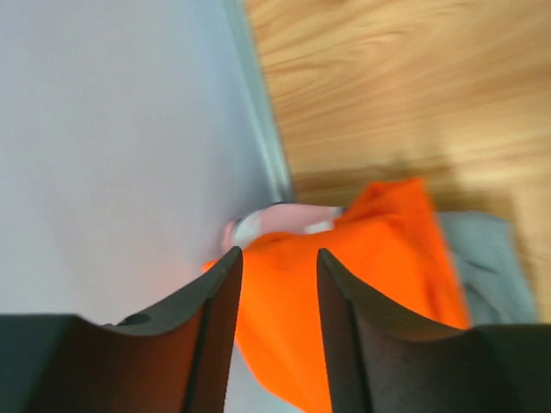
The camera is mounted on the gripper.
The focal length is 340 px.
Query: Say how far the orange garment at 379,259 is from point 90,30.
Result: 31.3 cm.
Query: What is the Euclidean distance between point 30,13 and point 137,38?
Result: 8.9 cm.
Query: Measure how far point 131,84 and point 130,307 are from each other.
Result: 21.2 cm.
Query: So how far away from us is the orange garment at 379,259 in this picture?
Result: 24.0 cm.
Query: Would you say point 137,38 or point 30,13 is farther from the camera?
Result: Point 137,38.
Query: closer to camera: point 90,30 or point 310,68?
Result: Point 90,30.
